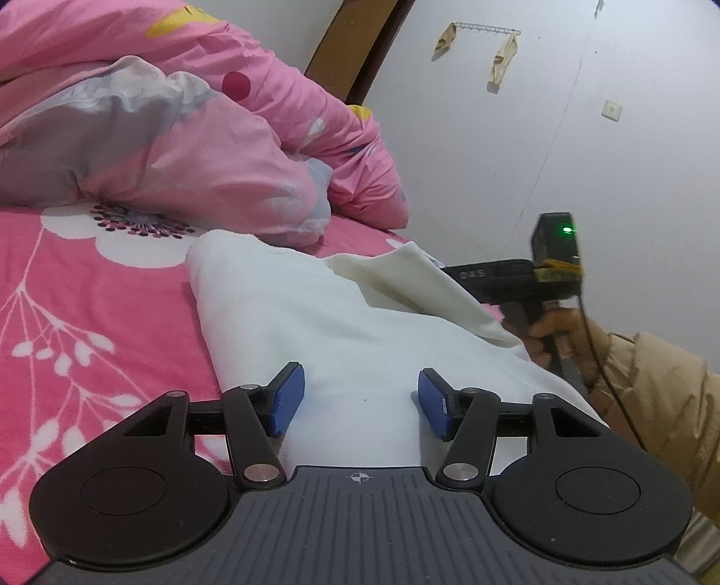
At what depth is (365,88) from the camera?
6.643 ft

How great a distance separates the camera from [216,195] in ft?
1.075

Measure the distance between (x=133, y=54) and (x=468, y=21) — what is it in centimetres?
210.1

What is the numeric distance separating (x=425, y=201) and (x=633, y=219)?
1025mm

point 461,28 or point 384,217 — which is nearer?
point 384,217

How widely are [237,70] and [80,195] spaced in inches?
10.04

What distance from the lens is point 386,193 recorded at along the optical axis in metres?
0.776

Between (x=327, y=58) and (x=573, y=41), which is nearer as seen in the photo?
(x=573, y=41)

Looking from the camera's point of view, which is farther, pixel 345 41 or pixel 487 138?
pixel 345 41

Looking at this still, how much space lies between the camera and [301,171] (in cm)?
45.6

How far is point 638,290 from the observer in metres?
0.986

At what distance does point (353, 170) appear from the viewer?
2.386ft

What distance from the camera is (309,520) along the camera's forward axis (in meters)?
0.043

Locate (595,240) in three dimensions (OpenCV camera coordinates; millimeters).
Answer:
(949, -212, 1108)

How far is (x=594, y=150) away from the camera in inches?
43.22

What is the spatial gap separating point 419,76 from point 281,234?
186.5 cm

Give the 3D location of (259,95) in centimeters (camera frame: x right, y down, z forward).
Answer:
(-14.3, -28.1, 40.4)

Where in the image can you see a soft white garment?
[288, 315]
